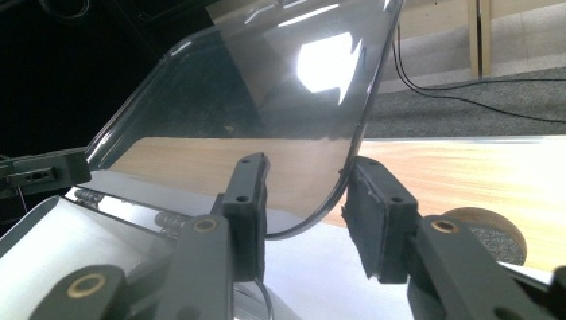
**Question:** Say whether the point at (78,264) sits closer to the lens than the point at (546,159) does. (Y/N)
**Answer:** N

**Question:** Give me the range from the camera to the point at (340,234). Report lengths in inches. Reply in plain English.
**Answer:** Its depth is about 7.8 inches.

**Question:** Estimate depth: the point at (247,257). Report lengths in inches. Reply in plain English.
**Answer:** Its depth is about 3.1 inches.

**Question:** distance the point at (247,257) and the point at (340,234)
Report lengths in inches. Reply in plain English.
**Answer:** I get 5.2 inches.

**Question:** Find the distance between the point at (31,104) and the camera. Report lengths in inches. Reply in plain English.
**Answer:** About 40.5 inches.

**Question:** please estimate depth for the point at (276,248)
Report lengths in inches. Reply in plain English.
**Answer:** I'd say 8.3 inches.

